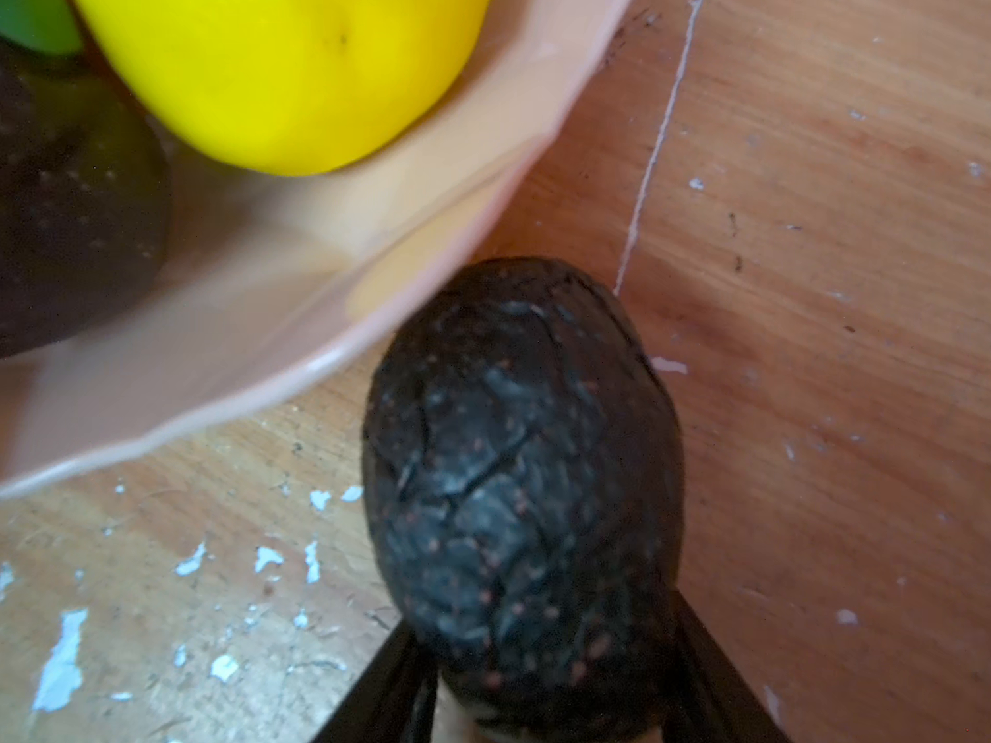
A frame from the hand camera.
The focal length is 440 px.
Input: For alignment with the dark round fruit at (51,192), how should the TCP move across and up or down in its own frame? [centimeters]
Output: You'd move 8.4 centimeters to the left and 7.8 centimeters up.
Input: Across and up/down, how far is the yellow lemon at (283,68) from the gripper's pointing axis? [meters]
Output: The in-plane displacement from the gripper axis to the yellow lemon at (283,68) amounts to 0.048 meters to the left and 0.096 meters up.
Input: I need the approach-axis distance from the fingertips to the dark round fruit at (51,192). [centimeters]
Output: Around 1.5 centimeters to go.
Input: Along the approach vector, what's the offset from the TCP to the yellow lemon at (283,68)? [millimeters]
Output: Approximately 30 millimeters.
